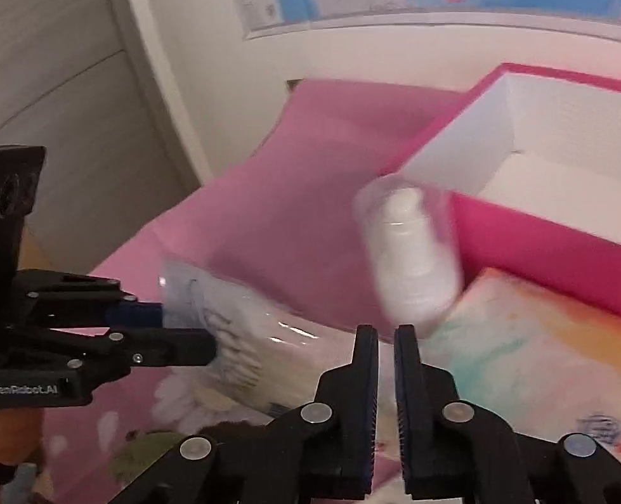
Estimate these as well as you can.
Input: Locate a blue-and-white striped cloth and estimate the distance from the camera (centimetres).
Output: not in view
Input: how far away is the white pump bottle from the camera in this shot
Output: 17.6 centimetres
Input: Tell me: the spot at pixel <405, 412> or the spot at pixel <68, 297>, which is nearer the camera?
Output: the spot at pixel <405, 412>
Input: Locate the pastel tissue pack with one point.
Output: <547, 354>
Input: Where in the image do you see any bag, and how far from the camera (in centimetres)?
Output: <250, 348>, 17.9 centimetres
